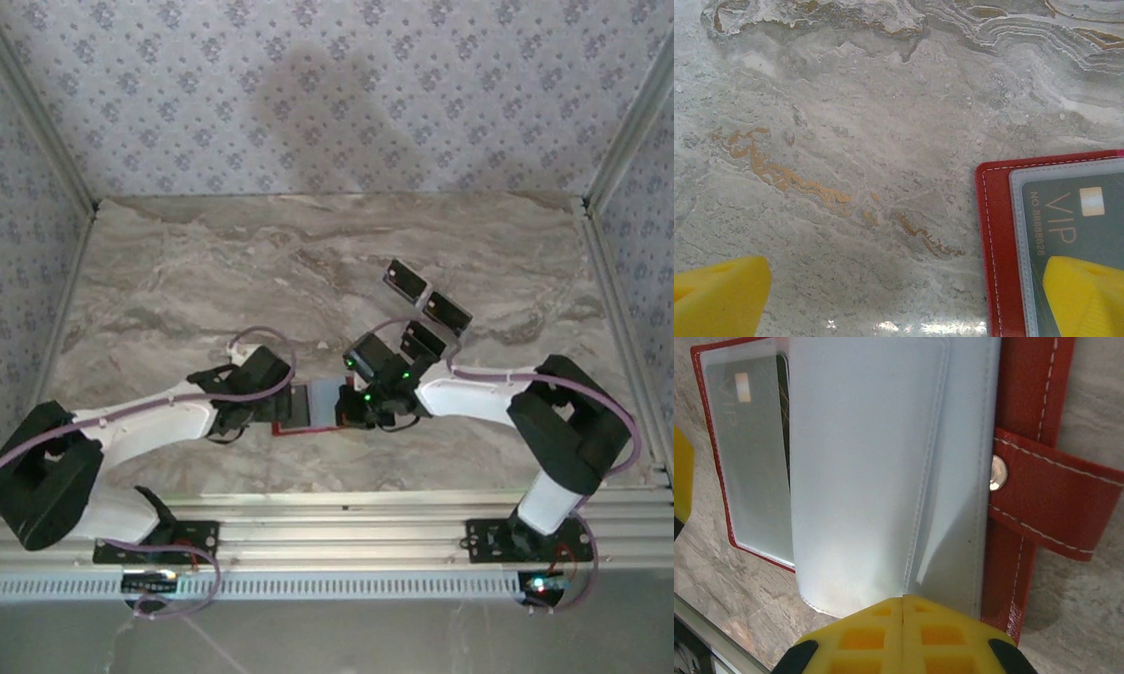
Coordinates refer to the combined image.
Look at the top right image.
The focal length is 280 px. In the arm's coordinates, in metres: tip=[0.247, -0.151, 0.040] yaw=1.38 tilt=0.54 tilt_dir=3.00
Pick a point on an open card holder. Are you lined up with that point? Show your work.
Open card holder: pixel (993, 253)
Where the gripper would land: (908, 254)
Gap right in the picture ≈ 0.035 m
Gap up in the picture ≈ 0.002 m
Picture right, in the arm's axes = (cos(yaw), sin(yaw)) = (cos(1.38), sin(1.38)) = (0.190, 0.982)
Picture up, in the arm's axes = (-sin(yaw), cos(yaw)) = (-0.982, 0.190)
Move = gap right * picture right + gap up * picture up = 0.035 * (0.190, 0.982) + 0.002 * (-0.982, 0.190) = (0.005, 0.035) m
Target = tip + move = (0.247, -0.151) + (0.005, 0.035) = (0.252, -0.116) m
Distance to move = sqrt(0.005^2 + 0.035^2) = 0.035 m
Lined up (within 0.02 m)? 0.035 >= 0.02, so no
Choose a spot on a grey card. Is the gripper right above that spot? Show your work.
Grey card: pixel (1068, 218)
Where the gripper would land: (908, 254)
Gap right in the picture ≈ 0.065 m
Gap up in the picture ≈ 0.017 m
Picture right, in the arm's axes = (cos(yaw), sin(yaw)) = (cos(1.38), sin(1.38)) = (0.190, 0.982)
Picture up, in the arm's axes = (-sin(yaw), cos(yaw)) = (-0.982, 0.190)
Move = gap right * picture right + gap up * picture up = 0.065 * (0.190, 0.982) + 0.017 * (-0.982, 0.190) = (-0.004, 0.067) m
Target = tip + move = (0.247, -0.151) + (-0.004, 0.067) = (0.243, -0.084) m
Distance to move = sqrt((-0.004)^2 + 0.067^2) = 0.067 m
Lined up (within 0.02 m)? 0.067 >= 0.02, so no
